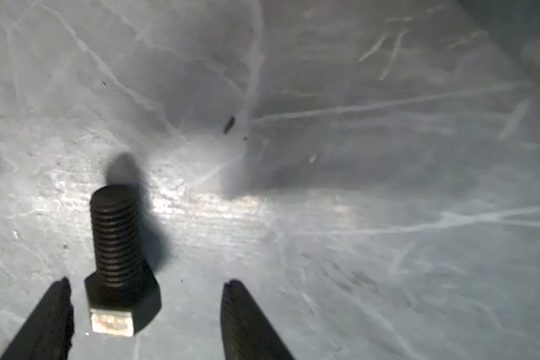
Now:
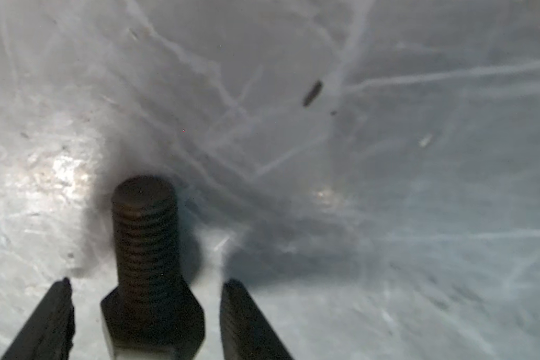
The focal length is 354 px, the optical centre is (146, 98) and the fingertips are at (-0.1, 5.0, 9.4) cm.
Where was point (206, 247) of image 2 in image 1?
[164, 240]
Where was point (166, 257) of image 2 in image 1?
[128, 243]
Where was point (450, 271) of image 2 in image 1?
[348, 260]
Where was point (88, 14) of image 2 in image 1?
[72, 70]
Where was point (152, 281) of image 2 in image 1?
[118, 261]
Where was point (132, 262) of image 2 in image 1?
[104, 246]
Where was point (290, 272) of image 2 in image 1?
[229, 260]
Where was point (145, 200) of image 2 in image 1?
[112, 200]
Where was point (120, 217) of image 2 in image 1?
[96, 214]
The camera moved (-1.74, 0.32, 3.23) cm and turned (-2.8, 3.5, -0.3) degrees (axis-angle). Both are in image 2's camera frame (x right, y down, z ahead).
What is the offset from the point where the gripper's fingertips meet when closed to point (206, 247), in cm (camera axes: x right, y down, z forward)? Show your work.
Same point in image 1: (164, 240)
Lens distortion: small
Corrected for the turn = (164, 240) rotated by (2.8, -3.5, 0.3) degrees = (142, 220)
Parallax in x = 142 - 206 = -64 px
Pixels from centre = 142 - 146 = -4 px
Depth = (focal length * move right - pixels from centre * move ahead) / parallax = (354 * (-1.74) - (-4) * 3.23) / (-64) = (-615.96 - (-12.92)) / (-64) = -603.04 / (-64) = 9.4 cm
Right of the camera ~ 1.6 cm
Down from the camera ~ 3.7 cm
From the fingertips = (right, down, depth) - fingertips = (1.6, 3.7, 9.4) - (-0.1, 5.0, 9.4) = (1.7, -1.3, 0.0) cm
Is that point where the fingertips would close? maybe
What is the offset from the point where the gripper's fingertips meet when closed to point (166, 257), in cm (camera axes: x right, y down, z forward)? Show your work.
Same point in image 1: (128, 243)
Lens distortion: small
Corrected for the turn = (128, 243) rotated by (2.8, -3.5, 0.3) degrees = (106, 224)
Parallax in x = 106 - 166 = -60 px
Pixels from centre = 106 - 146 = -40 px
Depth = (focal length * move right - pixels from centre * move ahead) / parallax = (354 * (-1.74) - (-40) * 3.23) / (-60) = (-615.96 - (-129.2)) / (-60) = -486.76 / (-60) = 8.1 cm
Right of the camera ~ 0.5 cm
Down from the camera ~ 3.4 cm
From the fingertips = (right, down, depth) - fingertips = (0.5, 3.4, 8.1) - (-0.1, 5.0, 9.4) = (0.6, -1.6, -1.3) cm
Is that point where the fingertips would close? no
